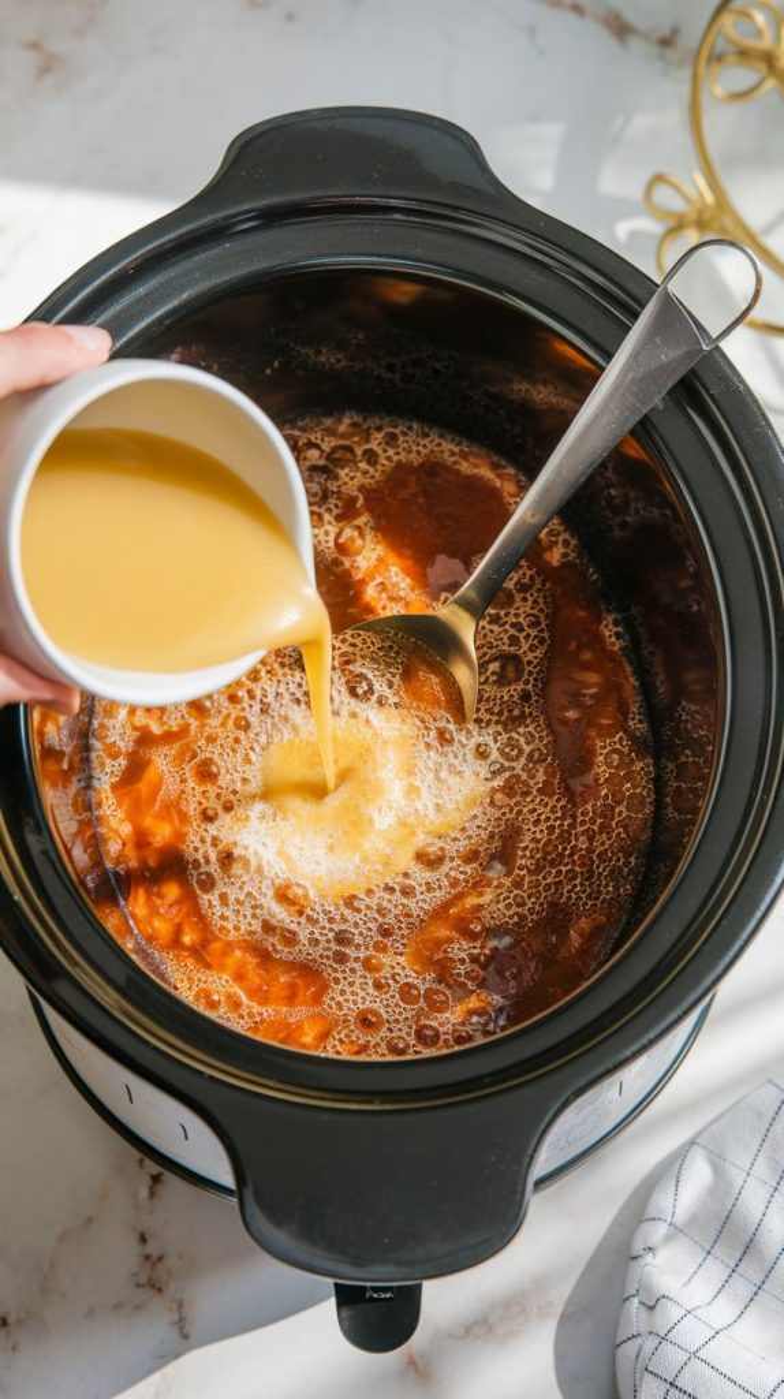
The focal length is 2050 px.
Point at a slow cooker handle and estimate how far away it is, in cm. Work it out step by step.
Pixel: (358, 165)
Endpoints: (224, 163), (553, 222)
Size in the image = sqrt((553 - 224)^2 + (222 - 163)^2) = 334 px
Actual size ≈ 12.2 cm
Depth = focal length * actual size / size in the image = 2050 * 12.2 / 334 = 74.9 cm
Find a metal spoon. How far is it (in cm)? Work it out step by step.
Pixel: (574, 465)
Endpoints: (430, 649), (736, 246)
Size in the image = sqrt((736 - 430)^2 + (649 - 246)^2) = 506 px
Actual size ≈ 18.7 cm
Depth = focal length * actual size / size in the image = 2050 * 18.7 / 506 = 75.8 cm
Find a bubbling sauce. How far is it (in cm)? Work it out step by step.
Pixel: (411, 797)
Endpoints: (204, 1008), (567, 533)
Size in the image = sqrt((567 - 204)^2 + (1008 - 533)^2) = 598 px
Actual size ≈ 24.2 cm
Depth = focal length * actual size / size in the image = 2050 * 24.2 / 598 = 83.0 cm
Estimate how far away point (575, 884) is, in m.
0.82
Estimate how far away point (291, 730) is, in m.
0.84
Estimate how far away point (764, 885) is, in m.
0.68
